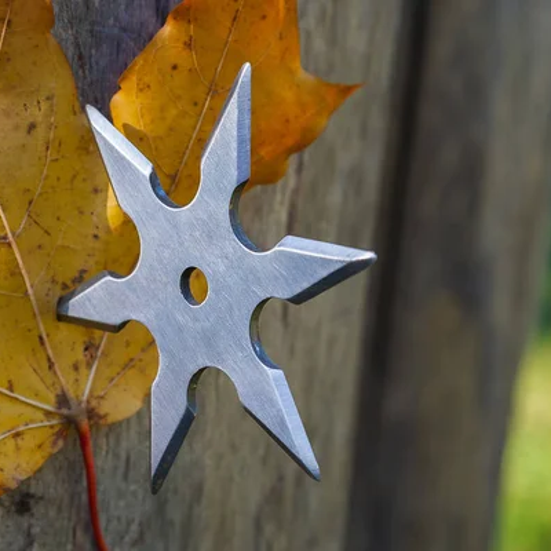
At what distance from the camera does the metal throwing star appear?
A: 562 millimeters
B: 289 millimeters
C: 1091 millimeters
D: 2121 millimeters
Answer: B
How wide do my fingers need to spread to hold the metal throwing star?
A: 84 millimeters
B: 389 millimeters
C: 39 millimeters
D: 181 millimeters
Answer: A
